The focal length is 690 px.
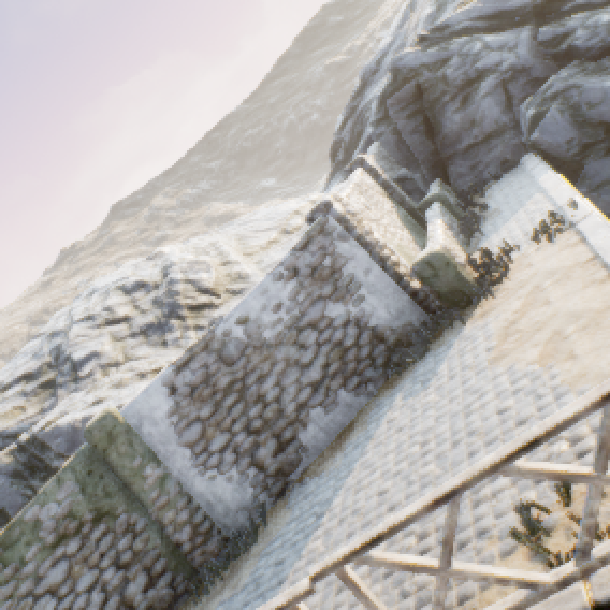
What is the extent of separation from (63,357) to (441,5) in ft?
62.5

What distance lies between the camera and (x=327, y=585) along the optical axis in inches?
370

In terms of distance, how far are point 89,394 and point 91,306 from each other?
852 cm

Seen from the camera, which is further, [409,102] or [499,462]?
[409,102]

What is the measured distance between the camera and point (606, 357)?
8.78 metres

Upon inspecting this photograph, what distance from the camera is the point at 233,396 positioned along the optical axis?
1309cm

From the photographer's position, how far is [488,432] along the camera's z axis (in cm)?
941

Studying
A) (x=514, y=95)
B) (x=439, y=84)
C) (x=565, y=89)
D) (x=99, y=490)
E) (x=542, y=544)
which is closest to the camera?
(x=542, y=544)

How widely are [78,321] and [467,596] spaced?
58.3 ft

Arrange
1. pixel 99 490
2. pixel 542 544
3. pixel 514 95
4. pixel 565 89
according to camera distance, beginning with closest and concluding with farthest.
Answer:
pixel 542 544 → pixel 99 490 → pixel 565 89 → pixel 514 95

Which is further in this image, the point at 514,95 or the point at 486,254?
the point at 514,95

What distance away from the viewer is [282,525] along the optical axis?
12.0m

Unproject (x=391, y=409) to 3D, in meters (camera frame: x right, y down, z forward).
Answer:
(1.31, 1.61, 12.53)

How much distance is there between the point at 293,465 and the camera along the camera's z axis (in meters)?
13.3

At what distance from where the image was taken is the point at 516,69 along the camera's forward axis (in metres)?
19.7

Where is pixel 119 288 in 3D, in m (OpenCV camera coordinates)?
(-6.46, -0.59, 23.23)

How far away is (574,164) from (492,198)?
2120mm

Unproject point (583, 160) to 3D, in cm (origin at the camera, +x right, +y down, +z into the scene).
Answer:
(682, -384, 1859)

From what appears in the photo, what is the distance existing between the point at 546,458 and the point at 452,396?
10.0 ft

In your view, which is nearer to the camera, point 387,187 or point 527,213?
point 527,213

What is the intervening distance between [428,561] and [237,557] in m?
6.62

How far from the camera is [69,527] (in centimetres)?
1215

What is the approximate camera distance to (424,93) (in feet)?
73.8
